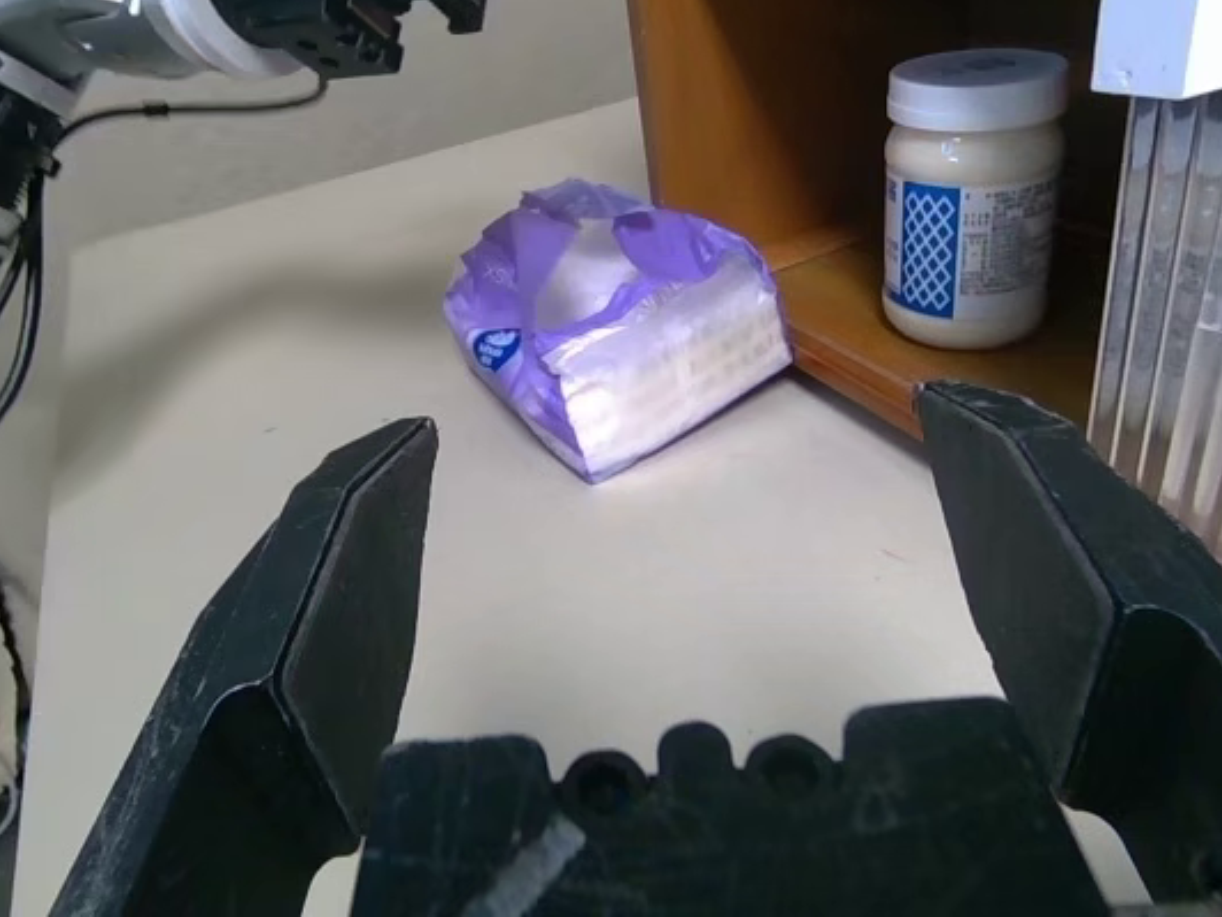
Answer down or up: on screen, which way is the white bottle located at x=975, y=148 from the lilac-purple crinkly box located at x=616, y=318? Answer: Up.
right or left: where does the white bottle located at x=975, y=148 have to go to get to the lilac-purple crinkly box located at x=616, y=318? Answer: Left.
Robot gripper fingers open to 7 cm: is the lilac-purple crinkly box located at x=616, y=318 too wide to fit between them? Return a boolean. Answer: True
